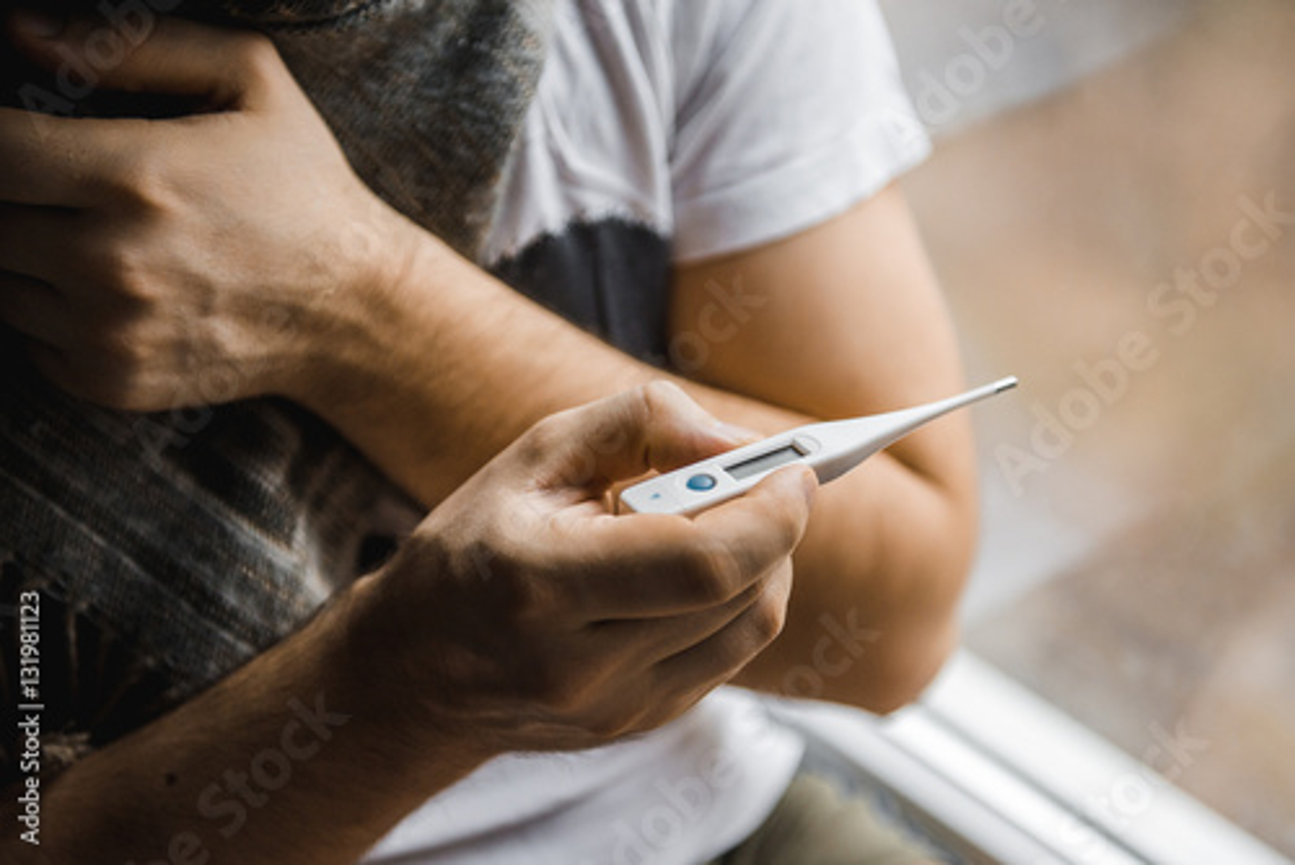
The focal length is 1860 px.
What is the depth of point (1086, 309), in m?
0.835
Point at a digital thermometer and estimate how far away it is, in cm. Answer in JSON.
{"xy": [788, 451], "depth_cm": 55.9}
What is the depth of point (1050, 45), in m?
0.804
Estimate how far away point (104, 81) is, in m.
0.620
